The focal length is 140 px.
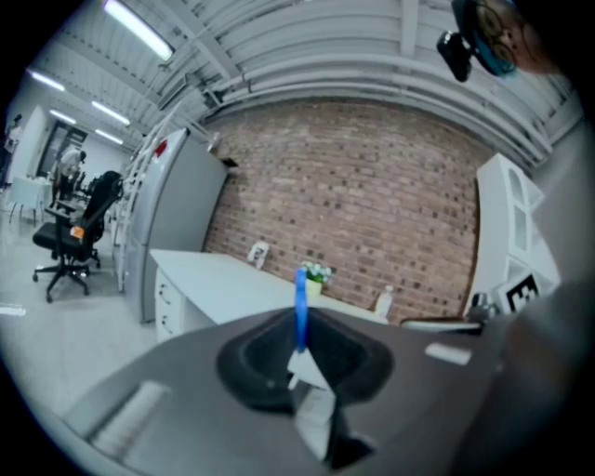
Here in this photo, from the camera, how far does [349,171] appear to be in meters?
0.893

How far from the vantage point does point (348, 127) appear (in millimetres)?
939

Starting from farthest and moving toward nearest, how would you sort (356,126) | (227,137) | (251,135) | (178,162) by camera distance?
(227,137) > (251,135) > (356,126) > (178,162)

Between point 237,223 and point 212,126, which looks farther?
point 212,126

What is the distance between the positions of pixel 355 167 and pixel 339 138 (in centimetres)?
31.5

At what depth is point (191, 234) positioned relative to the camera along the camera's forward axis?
38.67 inches

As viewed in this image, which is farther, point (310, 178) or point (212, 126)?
point (212, 126)

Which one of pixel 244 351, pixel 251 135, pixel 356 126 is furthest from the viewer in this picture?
pixel 251 135

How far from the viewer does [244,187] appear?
1.145 metres

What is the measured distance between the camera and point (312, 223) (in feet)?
3.016

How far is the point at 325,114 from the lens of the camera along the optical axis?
1.019m

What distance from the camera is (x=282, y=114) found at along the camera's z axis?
116.7cm

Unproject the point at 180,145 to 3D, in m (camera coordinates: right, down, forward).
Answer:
(-0.807, -0.633, 0.683)

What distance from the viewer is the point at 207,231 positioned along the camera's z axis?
3.972 feet

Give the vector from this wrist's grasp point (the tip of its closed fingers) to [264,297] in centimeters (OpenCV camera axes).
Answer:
(-15.3, 20.0, 44.4)

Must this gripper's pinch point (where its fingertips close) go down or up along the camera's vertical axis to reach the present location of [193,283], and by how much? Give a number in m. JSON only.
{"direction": "down", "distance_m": 0.118}

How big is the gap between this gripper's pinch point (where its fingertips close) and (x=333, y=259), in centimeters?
77.2

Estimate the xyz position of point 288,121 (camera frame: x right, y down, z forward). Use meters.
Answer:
(-0.100, -1.130, 1.125)

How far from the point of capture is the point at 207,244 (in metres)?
1.188

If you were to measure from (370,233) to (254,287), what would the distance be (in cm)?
72.2

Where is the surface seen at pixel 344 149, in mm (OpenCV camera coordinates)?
(341, -668, 924)

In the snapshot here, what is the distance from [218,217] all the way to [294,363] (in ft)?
4.182

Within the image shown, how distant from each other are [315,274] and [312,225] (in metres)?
0.331

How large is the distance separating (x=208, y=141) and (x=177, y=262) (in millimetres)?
1598

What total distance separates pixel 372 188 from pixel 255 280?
91.8 cm

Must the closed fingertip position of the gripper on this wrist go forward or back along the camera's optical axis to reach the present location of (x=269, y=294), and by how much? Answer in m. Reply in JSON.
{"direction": "forward", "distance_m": 0.500}
